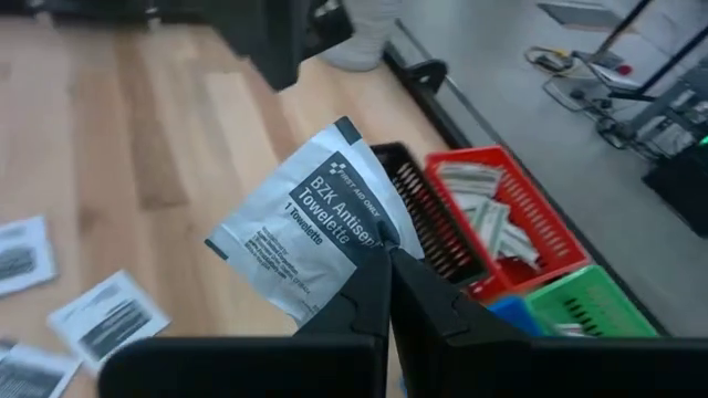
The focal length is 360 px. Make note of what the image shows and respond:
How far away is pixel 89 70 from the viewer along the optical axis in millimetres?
375

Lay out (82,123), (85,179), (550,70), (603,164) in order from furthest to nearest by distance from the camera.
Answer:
(550,70) > (603,164) > (82,123) > (85,179)

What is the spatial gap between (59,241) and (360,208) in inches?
10.71

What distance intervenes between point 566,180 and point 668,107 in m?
1.09

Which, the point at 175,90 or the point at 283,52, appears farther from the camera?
the point at 175,90

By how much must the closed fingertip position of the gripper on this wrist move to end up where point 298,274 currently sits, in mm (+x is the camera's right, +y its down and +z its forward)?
(-29, 4, 2)

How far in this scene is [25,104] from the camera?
0.33 meters

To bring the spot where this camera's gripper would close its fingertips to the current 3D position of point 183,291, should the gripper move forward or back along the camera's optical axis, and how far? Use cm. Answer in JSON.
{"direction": "forward", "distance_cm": 16.1}

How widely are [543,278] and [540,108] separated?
2504 millimetres

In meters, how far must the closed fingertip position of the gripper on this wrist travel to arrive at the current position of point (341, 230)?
0.02

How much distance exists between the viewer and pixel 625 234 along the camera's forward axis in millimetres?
1869

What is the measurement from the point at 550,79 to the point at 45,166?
3.18 metres

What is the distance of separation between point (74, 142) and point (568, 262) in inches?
18.70

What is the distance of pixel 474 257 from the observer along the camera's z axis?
305 millimetres

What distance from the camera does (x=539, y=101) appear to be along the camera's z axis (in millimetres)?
2505

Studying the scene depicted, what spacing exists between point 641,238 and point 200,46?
2.27 m

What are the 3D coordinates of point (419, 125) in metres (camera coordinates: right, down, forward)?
(0.085, -0.101, 0.484)

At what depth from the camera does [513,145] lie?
6.840 feet

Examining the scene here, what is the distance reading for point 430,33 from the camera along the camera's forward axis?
8.757 feet

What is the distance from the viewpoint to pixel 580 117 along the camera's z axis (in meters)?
2.53

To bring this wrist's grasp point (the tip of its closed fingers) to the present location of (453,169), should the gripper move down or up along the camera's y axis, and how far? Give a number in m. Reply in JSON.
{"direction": "up", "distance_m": 0.051}

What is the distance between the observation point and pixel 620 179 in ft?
7.17

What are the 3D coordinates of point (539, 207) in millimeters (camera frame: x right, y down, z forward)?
(190, 7, 372)

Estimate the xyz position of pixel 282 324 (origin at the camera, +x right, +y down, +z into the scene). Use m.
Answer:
(-0.057, 0.096, 0.277)

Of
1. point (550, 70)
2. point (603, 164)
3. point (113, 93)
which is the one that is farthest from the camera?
point (550, 70)

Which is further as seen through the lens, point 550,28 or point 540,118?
point 550,28
